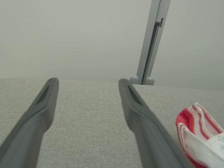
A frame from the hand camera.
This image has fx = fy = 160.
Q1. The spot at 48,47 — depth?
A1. Looking through the camera, the spot at 48,47 is about 68.2 centimetres away.

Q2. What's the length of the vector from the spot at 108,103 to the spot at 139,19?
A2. A straight line from the spot at 108,103 to the spot at 139,19 would be 43.1 centimetres long.

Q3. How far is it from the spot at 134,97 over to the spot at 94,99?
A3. The segment joining the spot at 134,97 and the spot at 94,99 has a length of 27.2 centimetres.

